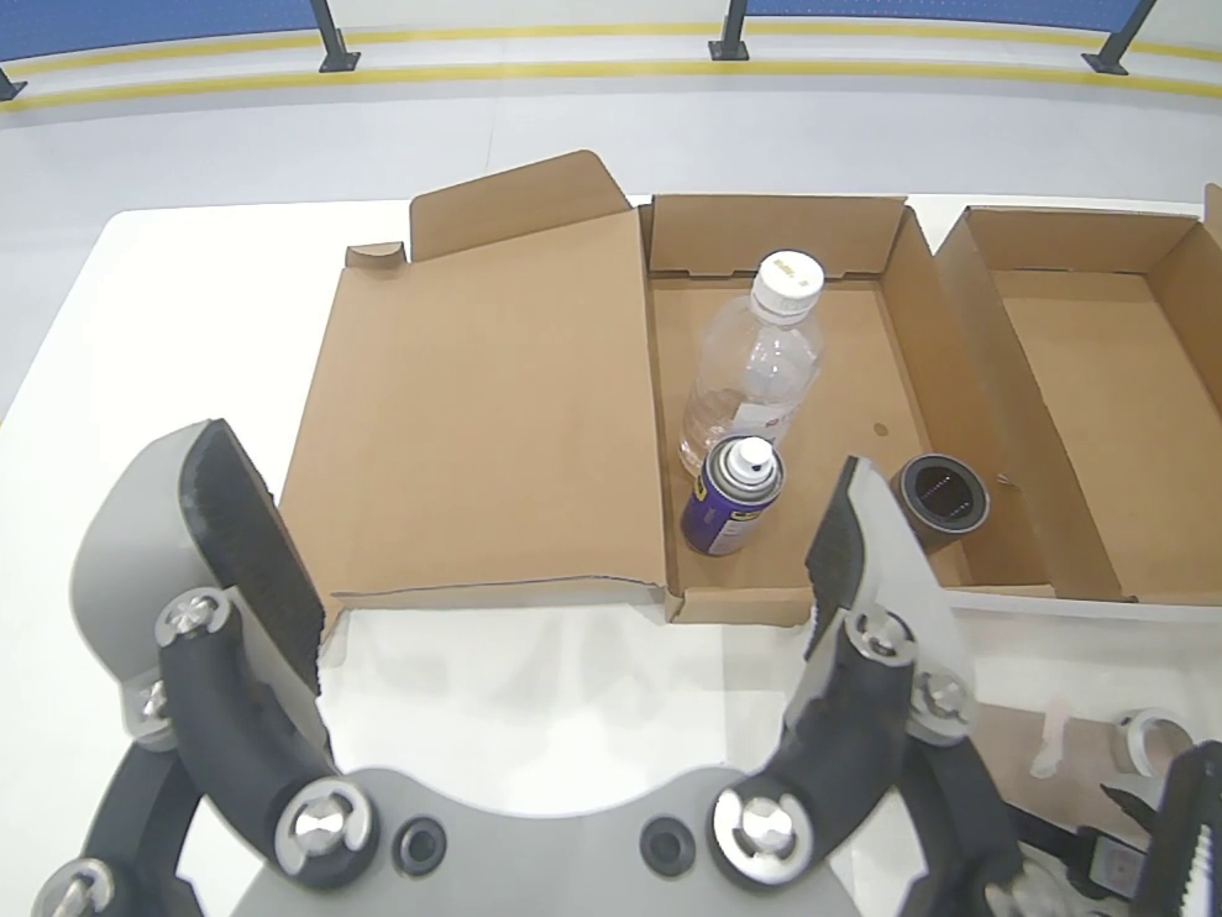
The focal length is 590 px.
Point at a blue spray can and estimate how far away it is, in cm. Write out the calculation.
Position in the image: (734, 491)
Opposite edges: (697, 479), (763, 512)
Size in the image = √((763 - 697)² + (512 - 479)²) = 74 px
True size ≈ 3.9 cm
Depth = focal length × true size / size in the image = 590 × 3.9 / 74 = 31.1 cm
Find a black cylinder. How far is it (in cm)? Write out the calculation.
Position in the image: (943, 491)
Opposite edges: (922, 454), (963, 536)
Size in the image = √((963 - 922)² + (536 - 454)²) = 92 px
True size ≈ 5.1 cm
Depth = focal length × true size / size in the image = 590 × 5.1 / 92 = 32.7 cm
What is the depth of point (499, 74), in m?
2.128
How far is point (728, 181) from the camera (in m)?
1.797
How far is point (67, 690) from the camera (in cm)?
37.1
